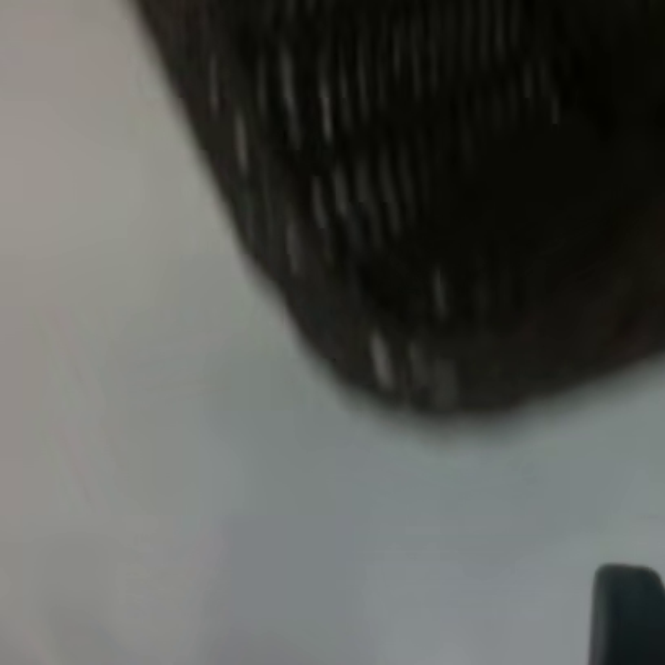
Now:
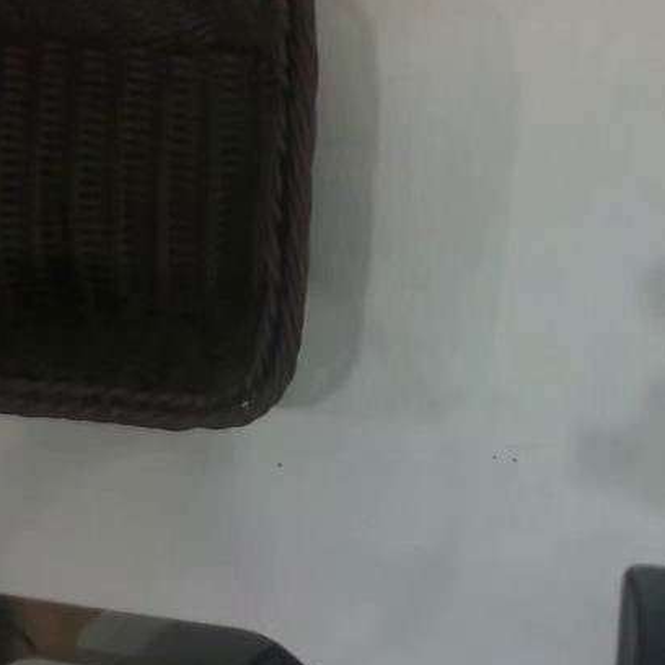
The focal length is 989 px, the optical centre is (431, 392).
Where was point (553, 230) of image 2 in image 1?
out of view
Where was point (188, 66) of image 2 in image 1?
out of view
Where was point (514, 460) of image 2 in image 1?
out of view
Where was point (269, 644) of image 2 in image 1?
out of view
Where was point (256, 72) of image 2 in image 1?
out of view
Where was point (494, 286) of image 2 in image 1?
out of view
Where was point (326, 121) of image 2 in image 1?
out of view
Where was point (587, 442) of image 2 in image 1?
out of view
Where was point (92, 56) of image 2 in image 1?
out of view
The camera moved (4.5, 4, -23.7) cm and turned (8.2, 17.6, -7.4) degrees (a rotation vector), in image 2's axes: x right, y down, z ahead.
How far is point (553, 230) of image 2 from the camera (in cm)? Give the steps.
In image 1: out of view, so can't triangulate
Depth by eye ≈ 46.2 cm
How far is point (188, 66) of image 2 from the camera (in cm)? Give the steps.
In image 1: out of view, so can't triangulate
Depth by eye ≈ 46.9 cm
